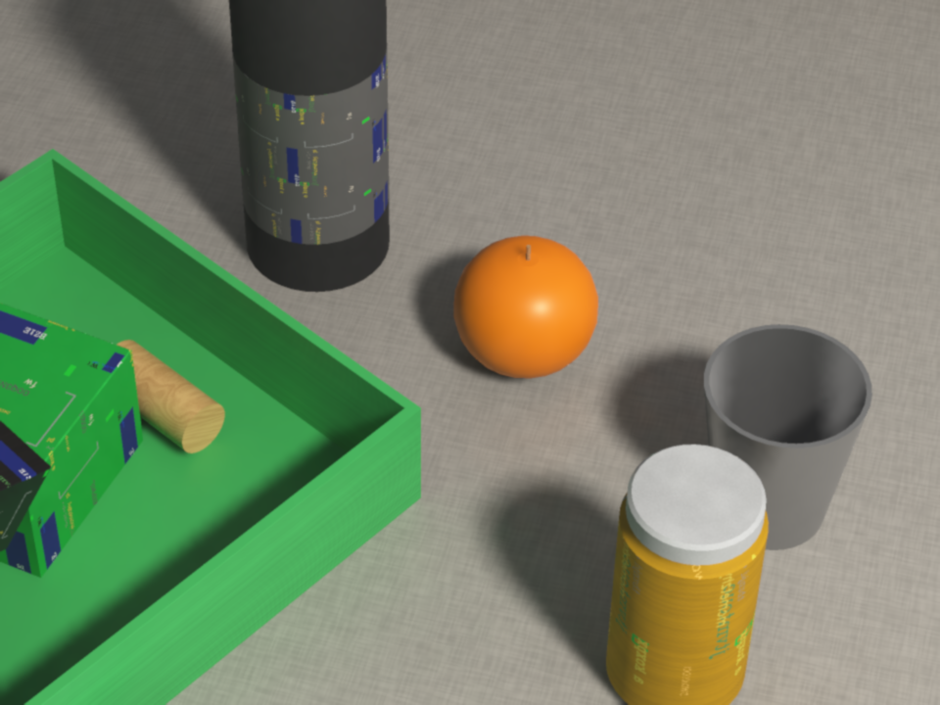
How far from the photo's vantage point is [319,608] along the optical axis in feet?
4.353

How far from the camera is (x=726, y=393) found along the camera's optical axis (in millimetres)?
1347

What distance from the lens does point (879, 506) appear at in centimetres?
138.1

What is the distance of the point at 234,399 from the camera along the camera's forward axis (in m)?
1.425

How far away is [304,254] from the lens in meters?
1.468

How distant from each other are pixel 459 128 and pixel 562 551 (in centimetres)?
35.2

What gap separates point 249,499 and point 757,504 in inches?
12.52

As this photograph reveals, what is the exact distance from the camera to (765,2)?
5.535 feet

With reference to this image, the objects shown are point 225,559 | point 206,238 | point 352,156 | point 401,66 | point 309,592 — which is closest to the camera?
point 225,559

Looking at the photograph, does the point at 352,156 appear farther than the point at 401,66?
No

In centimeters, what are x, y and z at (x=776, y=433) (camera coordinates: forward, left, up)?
(138.2, -17.1, -4.5)

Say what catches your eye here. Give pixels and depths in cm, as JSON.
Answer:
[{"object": "cylinder", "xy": [173, 402], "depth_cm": 138.2}, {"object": "cup", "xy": [787, 406], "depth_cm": 136.8}]

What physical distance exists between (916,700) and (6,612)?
1.583 feet

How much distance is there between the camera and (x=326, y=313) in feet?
4.849

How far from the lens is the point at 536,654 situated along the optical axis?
130.8 centimetres

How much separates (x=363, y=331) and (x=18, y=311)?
213mm

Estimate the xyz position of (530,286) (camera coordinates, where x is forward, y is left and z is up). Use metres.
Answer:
(1.392, -0.034, 0.037)

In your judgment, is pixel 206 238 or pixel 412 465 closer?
pixel 412 465
